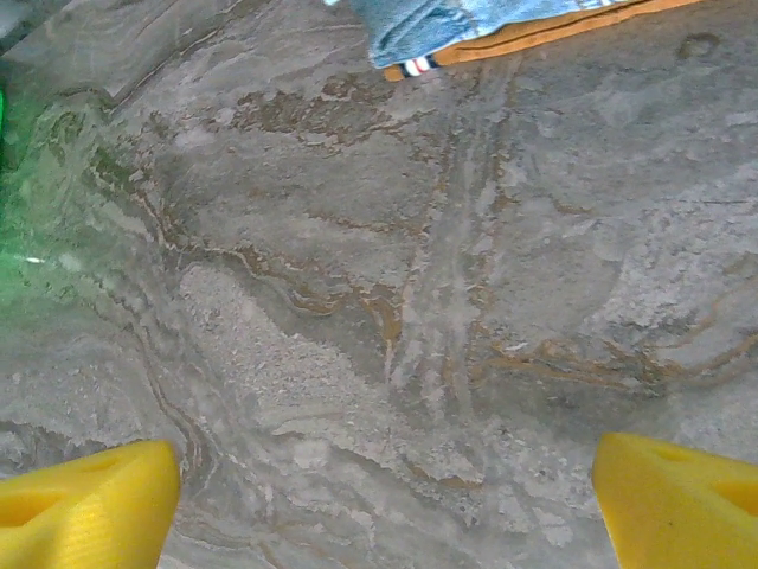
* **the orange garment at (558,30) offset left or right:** right by 8.0 centimeters
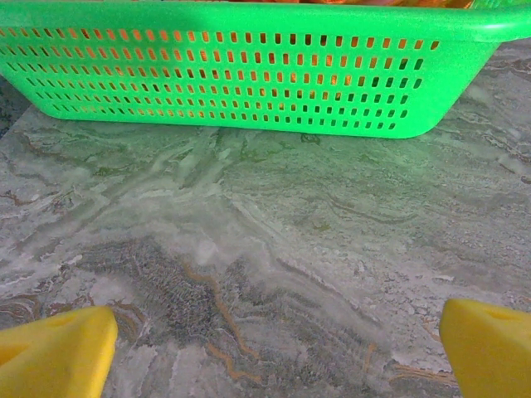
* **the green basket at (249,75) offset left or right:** left by 1.4 centimeters
